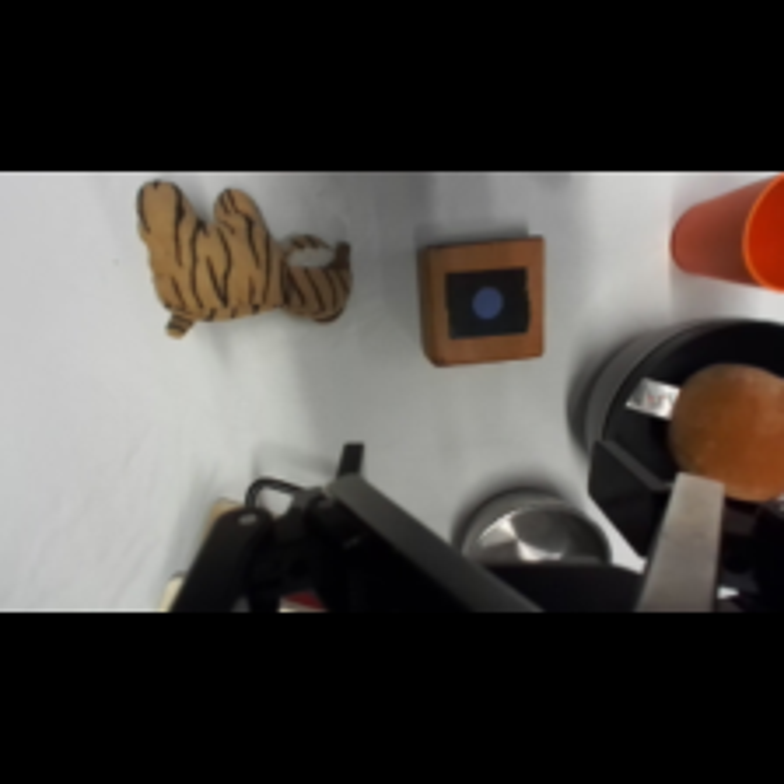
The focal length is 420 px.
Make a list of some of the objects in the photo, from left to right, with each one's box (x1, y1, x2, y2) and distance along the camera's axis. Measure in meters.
tiger plush toy: [136, 182, 354, 340]; 0.265 m
brown wooden box: [420, 238, 546, 368]; 0.306 m
metal bowl: [462, 490, 612, 567]; 0.405 m
black pot: [584, 322, 784, 592]; 0.125 m
brown round object: [668, 364, 784, 504]; 0.306 m
orange cup: [672, 175, 784, 294]; 0.281 m

